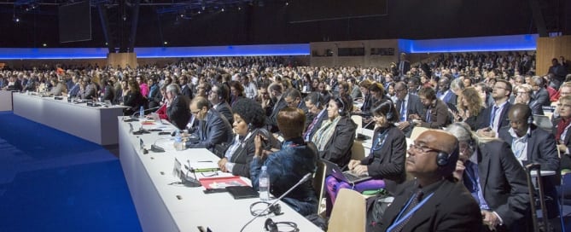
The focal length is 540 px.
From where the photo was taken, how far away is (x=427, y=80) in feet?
40.0

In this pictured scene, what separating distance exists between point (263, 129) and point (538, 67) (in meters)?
13.8

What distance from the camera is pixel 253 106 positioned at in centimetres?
425

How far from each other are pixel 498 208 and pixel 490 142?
14.6 inches

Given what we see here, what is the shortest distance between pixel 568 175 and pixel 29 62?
29210mm

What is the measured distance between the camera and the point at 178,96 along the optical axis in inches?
312

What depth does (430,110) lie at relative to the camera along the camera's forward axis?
6508mm

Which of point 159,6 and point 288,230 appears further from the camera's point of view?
point 159,6

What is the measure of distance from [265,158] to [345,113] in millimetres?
1655

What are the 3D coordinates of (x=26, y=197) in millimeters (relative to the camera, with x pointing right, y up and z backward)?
(-2965, -931, -6160)

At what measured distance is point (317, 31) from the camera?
27.9m

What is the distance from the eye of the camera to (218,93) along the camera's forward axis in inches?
245

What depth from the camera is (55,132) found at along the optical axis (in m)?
11.6

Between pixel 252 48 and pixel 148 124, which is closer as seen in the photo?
pixel 148 124

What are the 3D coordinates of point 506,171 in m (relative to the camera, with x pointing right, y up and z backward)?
(1.23, -0.31, -2.99)

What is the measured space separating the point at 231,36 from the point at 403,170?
27.4 metres

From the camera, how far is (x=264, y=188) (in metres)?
3.23

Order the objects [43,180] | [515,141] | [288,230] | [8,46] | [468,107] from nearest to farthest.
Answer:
[288,230] → [515,141] → [468,107] → [43,180] → [8,46]

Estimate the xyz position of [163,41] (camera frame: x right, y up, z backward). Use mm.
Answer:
(-7107, 4349, -31391)

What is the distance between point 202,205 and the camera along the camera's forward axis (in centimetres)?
313

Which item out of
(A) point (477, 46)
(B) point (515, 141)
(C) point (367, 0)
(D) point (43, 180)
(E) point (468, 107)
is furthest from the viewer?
(A) point (477, 46)

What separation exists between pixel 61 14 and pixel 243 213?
19.4m

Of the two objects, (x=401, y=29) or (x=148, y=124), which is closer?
(x=148, y=124)
